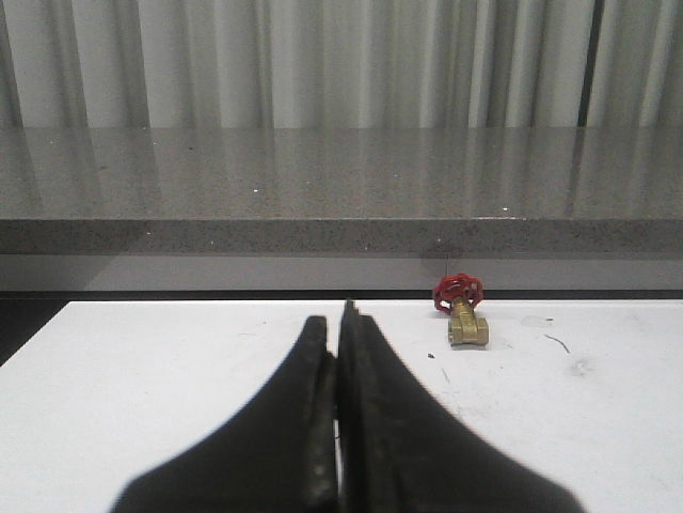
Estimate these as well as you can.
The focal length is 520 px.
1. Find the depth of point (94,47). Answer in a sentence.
The range from the camera to point (94,47) is 108.1 centimeters.
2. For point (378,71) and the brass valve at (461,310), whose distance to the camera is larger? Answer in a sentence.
Depth comparison of point (378,71) and the brass valve at (461,310): the farther is point (378,71).
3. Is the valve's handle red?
Yes, it is.
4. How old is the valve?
Can't tell from a photo.
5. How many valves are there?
Just one.
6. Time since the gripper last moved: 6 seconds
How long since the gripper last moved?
The gripper last moved 6 seconds ago.
